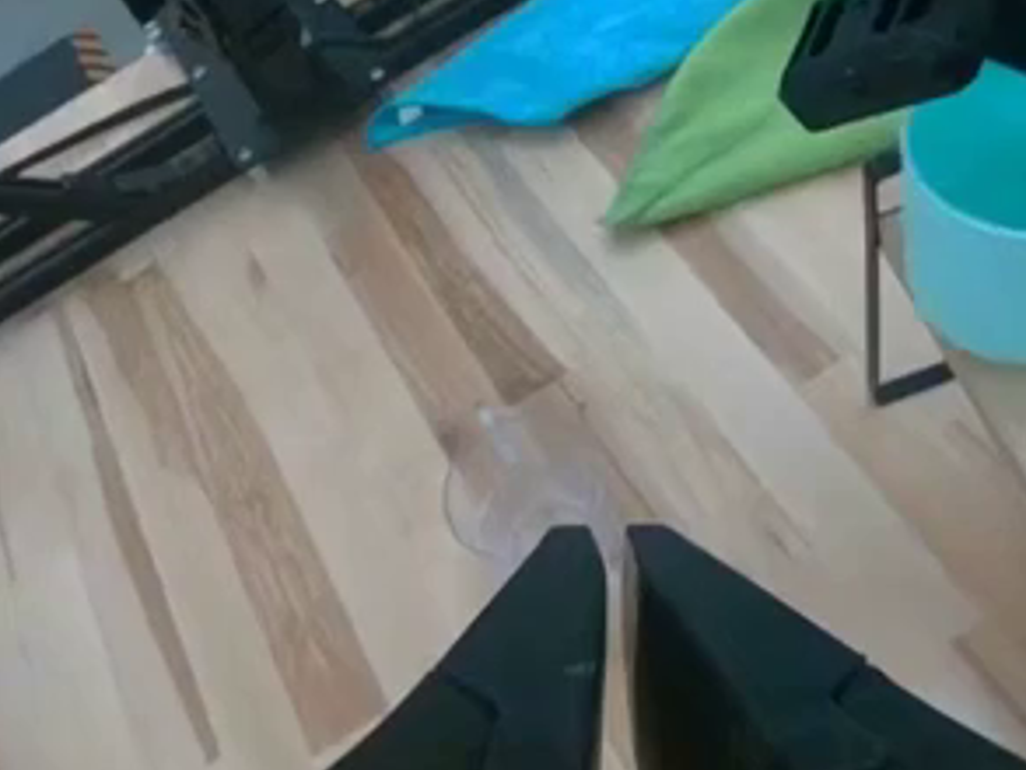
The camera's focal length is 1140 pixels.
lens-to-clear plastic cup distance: 62cm
